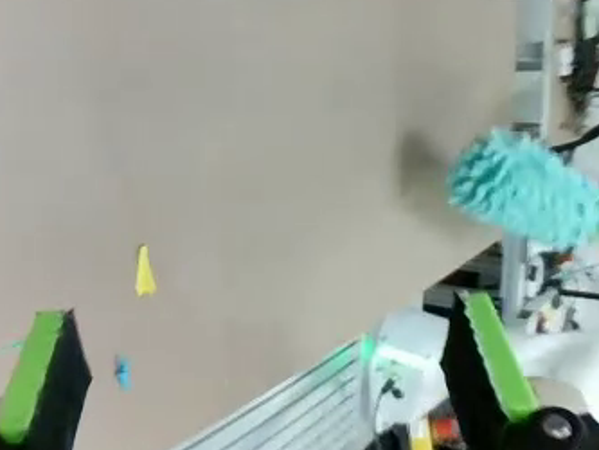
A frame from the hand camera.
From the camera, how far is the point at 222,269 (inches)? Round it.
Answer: 18 inches.
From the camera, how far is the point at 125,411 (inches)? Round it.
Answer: 15 inches.
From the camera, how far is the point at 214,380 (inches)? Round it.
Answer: 18 inches.
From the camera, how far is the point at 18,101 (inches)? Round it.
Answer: 11 inches.
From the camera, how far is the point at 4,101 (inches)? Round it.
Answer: 11 inches.
